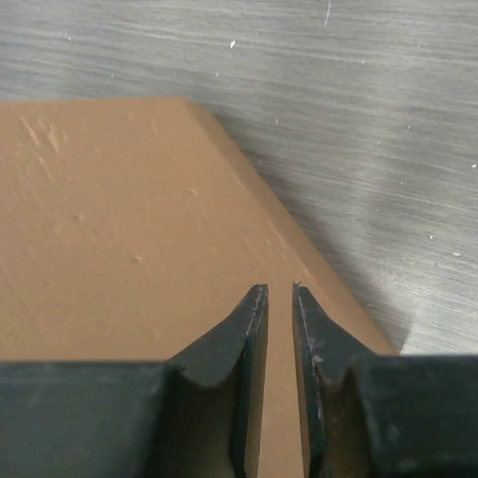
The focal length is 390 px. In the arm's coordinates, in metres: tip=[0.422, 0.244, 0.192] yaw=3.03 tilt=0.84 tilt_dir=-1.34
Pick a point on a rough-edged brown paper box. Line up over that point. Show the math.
Rough-edged brown paper box: pixel (124, 224)
Spot straight below the gripper: (357, 246)
Offset right in the image ≈ -0.106 m
Offset up in the image ≈ 0.022 m
Image right, in the arm's axes = (cos(yaw), sin(yaw)) = (cos(3.03), sin(3.03)) = (-0.994, 0.111)
Image up, in the arm's axes = (-sin(yaw), cos(yaw)) = (-0.111, -0.994)
Move = offset right · image right + offset up · image up = -0.106 · (-0.994, 0.111) + 0.022 · (-0.111, -0.994) = (0.103, -0.034) m
Target = tip + move = (0.422, 0.244) + (0.103, -0.034) = (0.525, 0.210) m
Length of the move = √(0.103² + (-0.034)²) = 0.108 m
Lined up before moving (within 0.02 m)? 0.108 ≥ 0.02, so no
